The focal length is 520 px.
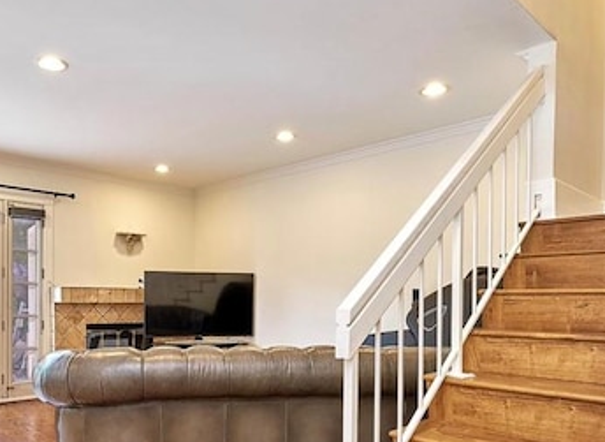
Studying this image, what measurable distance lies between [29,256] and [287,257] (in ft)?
9.10

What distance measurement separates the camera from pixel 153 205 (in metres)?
6.50

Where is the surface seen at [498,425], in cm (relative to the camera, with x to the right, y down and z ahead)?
(71, 76, 191)

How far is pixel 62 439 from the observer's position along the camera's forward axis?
2.23m

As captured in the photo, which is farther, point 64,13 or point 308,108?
point 308,108

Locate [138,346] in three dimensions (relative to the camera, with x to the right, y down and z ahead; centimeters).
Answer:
(-197, 149, 593)

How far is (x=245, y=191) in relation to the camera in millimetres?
6333

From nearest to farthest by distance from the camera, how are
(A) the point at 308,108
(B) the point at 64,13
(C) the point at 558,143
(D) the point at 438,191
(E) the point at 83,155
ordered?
(D) the point at 438,191 < (B) the point at 64,13 < (C) the point at 558,143 < (A) the point at 308,108 < (E) the point at 83,155

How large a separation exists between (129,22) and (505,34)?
6.76ft

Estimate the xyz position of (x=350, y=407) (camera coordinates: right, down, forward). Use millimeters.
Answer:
(142, 560, 1518)

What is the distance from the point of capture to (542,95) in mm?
3338

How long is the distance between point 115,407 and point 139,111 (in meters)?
2.57

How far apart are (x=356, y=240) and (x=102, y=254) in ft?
9.59

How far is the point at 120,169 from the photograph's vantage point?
585cm

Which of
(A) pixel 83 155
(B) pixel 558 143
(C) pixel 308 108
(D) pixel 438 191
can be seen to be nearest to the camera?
(D) pixel 438 191

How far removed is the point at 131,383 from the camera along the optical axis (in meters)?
2.23

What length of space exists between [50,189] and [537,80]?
4.66m

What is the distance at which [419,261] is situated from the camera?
1.93 m

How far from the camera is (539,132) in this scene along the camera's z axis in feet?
11.0

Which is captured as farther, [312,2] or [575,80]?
[575,80]

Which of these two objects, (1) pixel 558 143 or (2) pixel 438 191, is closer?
(2) pixel 438 191

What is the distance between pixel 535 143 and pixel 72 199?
4.59 meters

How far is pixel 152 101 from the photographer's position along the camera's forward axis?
3.94 metres
